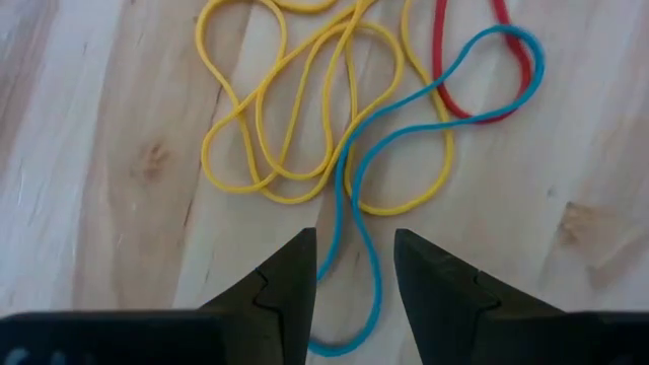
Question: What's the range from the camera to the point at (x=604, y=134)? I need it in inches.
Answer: About 4.8 in from the camera.

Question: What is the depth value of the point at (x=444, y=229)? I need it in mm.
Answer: The camera is 124 mm from the point at (x=444, y=229).

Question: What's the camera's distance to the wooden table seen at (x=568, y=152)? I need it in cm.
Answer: Depth: 12.2 cm.

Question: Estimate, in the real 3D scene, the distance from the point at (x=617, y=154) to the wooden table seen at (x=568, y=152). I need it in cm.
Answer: Best guess: 1.9 cm.

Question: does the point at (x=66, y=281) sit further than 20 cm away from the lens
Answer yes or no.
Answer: No.

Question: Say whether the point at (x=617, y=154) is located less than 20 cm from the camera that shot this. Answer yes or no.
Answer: Yes.

